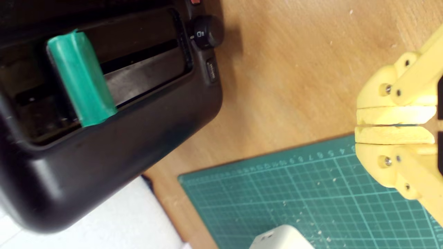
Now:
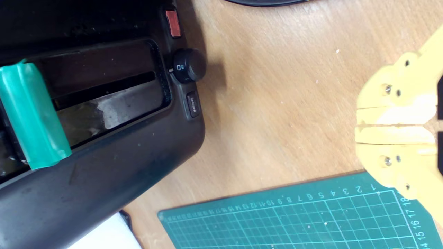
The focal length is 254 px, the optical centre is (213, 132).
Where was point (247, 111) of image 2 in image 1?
[263, 76]
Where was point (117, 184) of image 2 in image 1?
[149, 142]
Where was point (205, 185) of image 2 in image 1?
[222, 149]
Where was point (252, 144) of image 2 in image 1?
[267, 107]
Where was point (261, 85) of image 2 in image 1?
[276, 50]
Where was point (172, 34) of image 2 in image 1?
[192, 1]
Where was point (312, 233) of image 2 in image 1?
[321, 189]
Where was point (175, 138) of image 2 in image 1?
[196, 102]
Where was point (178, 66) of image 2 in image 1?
[198, 33]
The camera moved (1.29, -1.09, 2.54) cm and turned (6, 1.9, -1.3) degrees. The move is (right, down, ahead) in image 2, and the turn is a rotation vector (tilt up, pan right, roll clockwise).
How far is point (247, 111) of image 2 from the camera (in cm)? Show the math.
Match in image 1: (263, 76)
Lens distortion: small
With the camera's turn undone = (263, 76) rotated by (-6, -1.9, 1.3) degrees = (254, 105)
Shift in x = 254 − 247 = 7 px, too small to triangulate
Depth ≈ 33.3 cm
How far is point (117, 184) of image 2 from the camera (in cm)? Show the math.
Match in image 1: (149, 142)
Lens distortion: small
With the camera's turn undone = (149, 142) rotated by (-6, -1.9, 1.3) degrees = (139, 167)
Shift in x = 139 − 117 = 22 px
Pixels from centre = 139 − 213 = -74 px
Depth = (focal length × move right − pixels from centre × move ahead) ÷ shift = (254 × 1.29 − (-74) × 2.54) ÷ 22 = (327.66 − (-187.96)) ÷ 22 = 515.62 ÷ 22 = 23.4 cm
